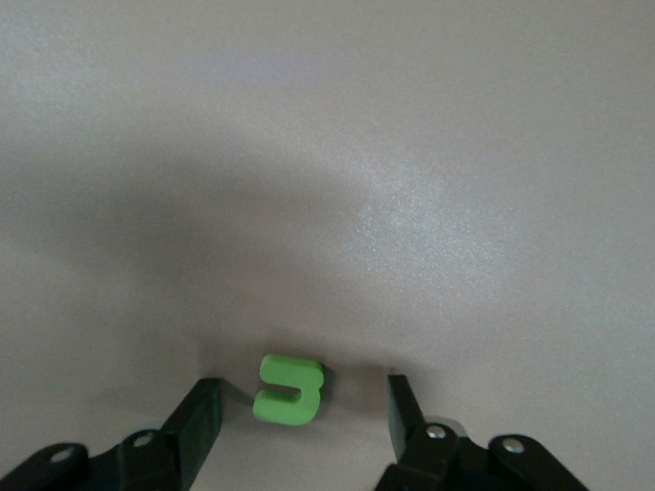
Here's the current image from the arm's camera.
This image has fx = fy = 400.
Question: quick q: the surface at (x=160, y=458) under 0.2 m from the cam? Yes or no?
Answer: Yes

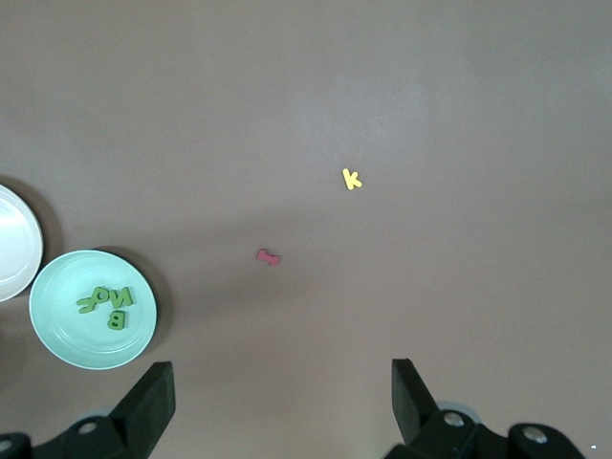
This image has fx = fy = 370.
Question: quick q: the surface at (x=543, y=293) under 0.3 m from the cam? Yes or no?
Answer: No

